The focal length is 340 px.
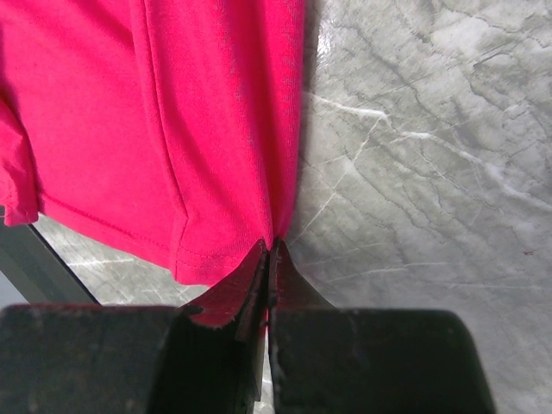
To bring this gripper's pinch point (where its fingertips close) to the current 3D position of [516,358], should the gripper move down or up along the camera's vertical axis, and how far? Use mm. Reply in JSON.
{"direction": "down", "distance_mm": 37}

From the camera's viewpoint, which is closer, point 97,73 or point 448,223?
point 448,223

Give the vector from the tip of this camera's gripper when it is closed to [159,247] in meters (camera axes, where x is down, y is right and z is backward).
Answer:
(0.005, -0.065, -0.043)

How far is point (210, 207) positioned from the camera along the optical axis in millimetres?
156

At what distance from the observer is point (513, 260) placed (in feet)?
0.355

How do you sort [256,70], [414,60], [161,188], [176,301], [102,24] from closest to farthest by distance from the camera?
[414,60] → [256,70] → [102,24] → [161,188] → [176,301]

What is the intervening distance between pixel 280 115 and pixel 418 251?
70mm

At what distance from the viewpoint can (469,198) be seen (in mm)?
106

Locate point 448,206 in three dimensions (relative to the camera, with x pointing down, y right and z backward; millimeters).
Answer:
(0, 54, -111)

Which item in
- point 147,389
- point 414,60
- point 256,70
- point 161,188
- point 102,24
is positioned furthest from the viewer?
point 161,188

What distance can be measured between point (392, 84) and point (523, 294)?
82 mm

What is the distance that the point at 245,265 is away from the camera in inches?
4.35

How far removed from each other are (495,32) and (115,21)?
142mm

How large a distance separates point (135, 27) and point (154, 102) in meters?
0.029

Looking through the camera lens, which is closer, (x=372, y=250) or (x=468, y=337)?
(x=468, y=337)

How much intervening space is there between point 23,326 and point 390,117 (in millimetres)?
103

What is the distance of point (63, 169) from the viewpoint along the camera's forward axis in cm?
20.7

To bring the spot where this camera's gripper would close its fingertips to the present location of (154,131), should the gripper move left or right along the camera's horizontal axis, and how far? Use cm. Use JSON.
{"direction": "left", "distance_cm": 5.1}

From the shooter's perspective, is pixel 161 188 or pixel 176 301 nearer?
pixel 161 188

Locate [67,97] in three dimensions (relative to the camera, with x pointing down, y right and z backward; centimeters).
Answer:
(-5.6, -11.3, -17.7)

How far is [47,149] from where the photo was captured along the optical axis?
0.206m

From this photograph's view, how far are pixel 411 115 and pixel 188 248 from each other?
0.124 m

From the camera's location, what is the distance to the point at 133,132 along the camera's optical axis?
16.4 centimetres

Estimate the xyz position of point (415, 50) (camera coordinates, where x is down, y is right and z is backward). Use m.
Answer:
(-0.044, 0.038, -0.096)

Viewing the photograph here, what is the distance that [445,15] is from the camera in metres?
0.089

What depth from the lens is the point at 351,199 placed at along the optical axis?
0.413 ft

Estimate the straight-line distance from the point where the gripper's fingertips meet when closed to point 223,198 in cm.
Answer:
3.0
